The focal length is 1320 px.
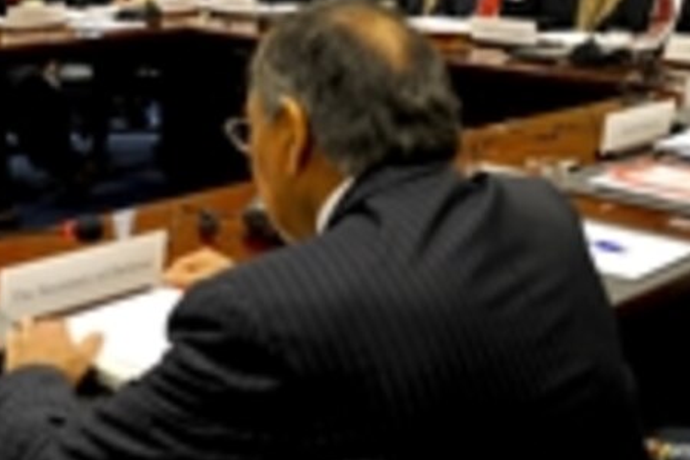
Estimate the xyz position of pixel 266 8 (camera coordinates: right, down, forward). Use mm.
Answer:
(-339, -950, 5643)

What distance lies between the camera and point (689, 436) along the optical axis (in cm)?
214

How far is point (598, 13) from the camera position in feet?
28.1

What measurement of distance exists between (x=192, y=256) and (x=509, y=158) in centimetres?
106

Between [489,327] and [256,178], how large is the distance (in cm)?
44

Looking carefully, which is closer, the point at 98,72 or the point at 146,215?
the point at 146,215

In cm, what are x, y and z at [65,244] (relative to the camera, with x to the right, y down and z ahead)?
(-45, 2, 211)

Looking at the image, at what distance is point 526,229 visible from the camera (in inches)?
51.0

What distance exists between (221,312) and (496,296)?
9.9 inches

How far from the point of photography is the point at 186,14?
5.65 meters

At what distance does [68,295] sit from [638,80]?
2565 mm

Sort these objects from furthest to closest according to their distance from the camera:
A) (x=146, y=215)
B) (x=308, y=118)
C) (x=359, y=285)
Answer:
1. (x=146, y=215)
2. (x=308, y=118)
3. (x=359, y=285)

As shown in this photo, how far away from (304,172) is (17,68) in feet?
13.4

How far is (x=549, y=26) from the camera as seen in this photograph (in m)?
5.62

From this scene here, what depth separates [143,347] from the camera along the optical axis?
163 cm

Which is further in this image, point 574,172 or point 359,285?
point 574,172

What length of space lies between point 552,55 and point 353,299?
338cm

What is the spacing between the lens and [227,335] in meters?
1.14

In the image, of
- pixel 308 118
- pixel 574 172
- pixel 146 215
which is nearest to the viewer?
pixel 308 118

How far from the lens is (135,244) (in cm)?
187

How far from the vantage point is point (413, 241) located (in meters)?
1.22

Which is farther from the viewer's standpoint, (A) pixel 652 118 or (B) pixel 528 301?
(A) pixel 652 118

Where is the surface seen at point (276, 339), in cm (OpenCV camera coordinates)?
(-6, 9, 113)
